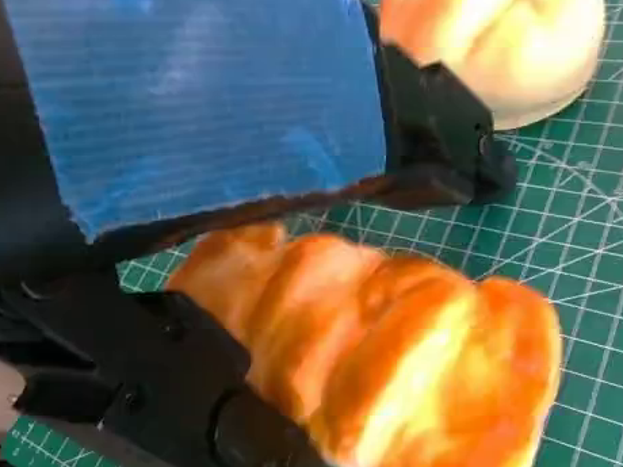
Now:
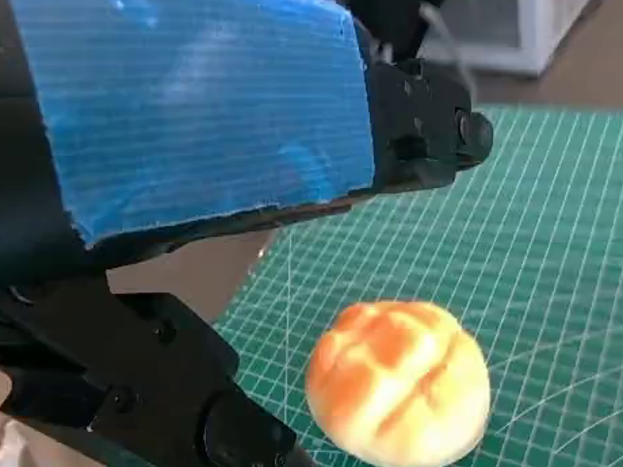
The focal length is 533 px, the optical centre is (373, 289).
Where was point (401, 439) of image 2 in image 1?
[500, 58]
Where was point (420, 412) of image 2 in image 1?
[522, 18]
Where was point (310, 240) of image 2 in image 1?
out of view
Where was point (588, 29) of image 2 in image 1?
out of view
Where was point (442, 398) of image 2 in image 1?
[550, 2]
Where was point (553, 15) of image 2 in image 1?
out of view
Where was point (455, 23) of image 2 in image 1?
out of view
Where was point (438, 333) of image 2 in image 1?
out of view
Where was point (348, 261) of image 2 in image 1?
out of view
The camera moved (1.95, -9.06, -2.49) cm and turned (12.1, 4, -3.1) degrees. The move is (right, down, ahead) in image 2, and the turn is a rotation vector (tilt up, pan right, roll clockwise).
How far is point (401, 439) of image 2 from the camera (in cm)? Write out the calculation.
Same point in image 1: (500, 58)
Lens distortion: small
Corrected for the turn = (500, 58) rotated by (-12.1, -4, 3.1) degrees = (463, 190)
Shift in y = 190 - 439 = -249 px
Pixels from centre = 190 - 289 = -99 px
Depth = (focal length * move down - pixels from centre * move ahead) / shift = (533 * (-9.06) - (-99) * (-2.49)) / (-249) = (-4828.98 - 246.51) / (-249) = -5075.49 / (-249) = 20.4 cm
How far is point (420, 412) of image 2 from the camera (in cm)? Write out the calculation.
Same point in image 1: (522, 18)
Lens distortion: small
Corrected for the turn = (522, 18) rotated by (-12.1, -4, 3.1) degrees = (483, 157)
Shift in y = 157 - 412 = -255 px
Pixels from centre = 157 - 289 = -132 px
Depth = (focal length * move down - pixels from centre * move ahead) / shift = (533 * (-9.06) - (-132) * (-2.49)) / (-255) = (-4828.98 - 328.68) / (-255) = -5157.66 / (-255) = 20.2 cm
